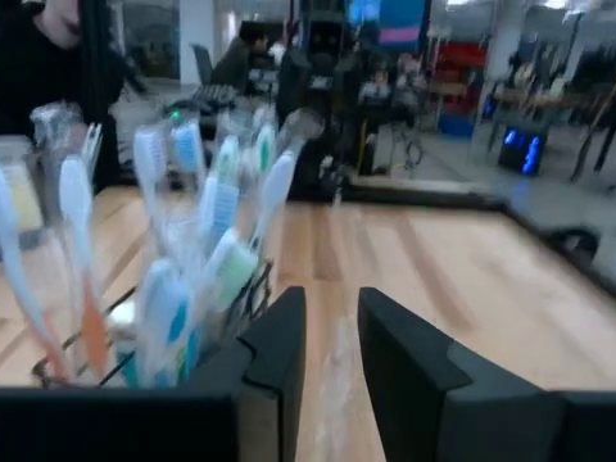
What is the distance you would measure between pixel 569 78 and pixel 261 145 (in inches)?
209.28

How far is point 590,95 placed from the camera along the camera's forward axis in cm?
451.4

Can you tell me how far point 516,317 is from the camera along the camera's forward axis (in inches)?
17.98

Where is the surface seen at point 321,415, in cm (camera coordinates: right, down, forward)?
(1.0, 13.7, 30.8)

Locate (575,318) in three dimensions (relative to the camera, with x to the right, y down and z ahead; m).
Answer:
(0.294, 0.097, 0.466)

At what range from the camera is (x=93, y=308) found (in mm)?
205

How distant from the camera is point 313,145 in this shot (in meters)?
0.732

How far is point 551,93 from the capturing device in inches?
181.91

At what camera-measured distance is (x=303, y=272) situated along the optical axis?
50.5 cm

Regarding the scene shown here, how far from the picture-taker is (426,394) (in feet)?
0.205

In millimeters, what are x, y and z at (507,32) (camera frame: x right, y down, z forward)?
(1996, -1986, 4218)

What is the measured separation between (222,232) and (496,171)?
517.0cm

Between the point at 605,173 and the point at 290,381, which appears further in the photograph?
the point at 605,173

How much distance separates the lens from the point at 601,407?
0.115 feet

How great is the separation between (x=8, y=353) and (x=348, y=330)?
29.6 cm

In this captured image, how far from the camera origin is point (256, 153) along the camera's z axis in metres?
0.228

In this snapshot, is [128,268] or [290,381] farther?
[128,268]

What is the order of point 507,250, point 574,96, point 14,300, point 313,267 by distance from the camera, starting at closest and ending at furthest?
point 14,300 < point 313,267 < point 507,250 < point 574,96

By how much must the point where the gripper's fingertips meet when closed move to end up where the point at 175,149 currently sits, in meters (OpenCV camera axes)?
(-0.098, -0.075, 0.172)

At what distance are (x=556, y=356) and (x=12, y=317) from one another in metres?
0.513

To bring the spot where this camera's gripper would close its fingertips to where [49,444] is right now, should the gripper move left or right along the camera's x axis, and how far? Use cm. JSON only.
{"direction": "left", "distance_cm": 2.9}

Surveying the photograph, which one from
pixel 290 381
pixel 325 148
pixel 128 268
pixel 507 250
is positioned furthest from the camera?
pixel 325 148

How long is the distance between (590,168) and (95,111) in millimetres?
5447

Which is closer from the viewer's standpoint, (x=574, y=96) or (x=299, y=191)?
(x=299, y=191)

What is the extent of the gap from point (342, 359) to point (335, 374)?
1.9 cm

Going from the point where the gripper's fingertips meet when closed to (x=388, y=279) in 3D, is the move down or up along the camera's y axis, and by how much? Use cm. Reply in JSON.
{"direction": "down", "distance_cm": 4.0}

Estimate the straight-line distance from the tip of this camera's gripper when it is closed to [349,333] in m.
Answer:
0.306
